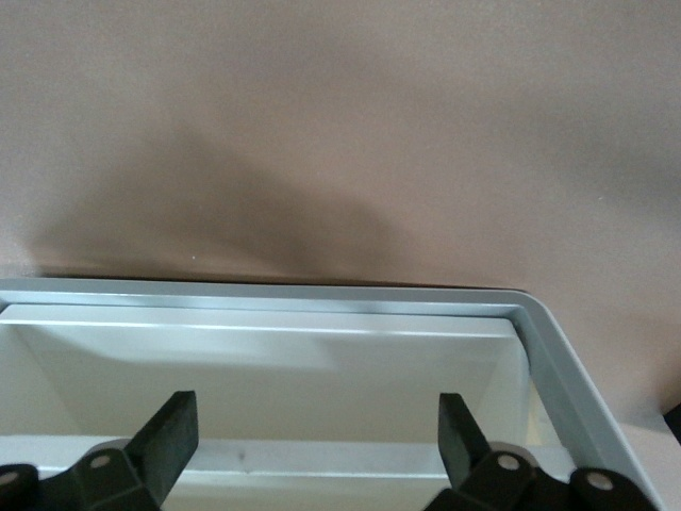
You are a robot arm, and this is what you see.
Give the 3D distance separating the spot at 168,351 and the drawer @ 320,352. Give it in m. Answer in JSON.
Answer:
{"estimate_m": 0.076}
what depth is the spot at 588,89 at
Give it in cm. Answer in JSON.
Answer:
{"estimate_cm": 15.2}
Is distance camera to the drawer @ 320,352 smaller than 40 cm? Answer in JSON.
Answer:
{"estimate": true}
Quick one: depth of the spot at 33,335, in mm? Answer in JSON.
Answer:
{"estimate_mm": 198}
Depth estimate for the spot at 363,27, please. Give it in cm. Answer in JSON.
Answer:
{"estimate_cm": 14.3}
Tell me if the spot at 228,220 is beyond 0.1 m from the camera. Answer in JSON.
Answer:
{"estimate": true}
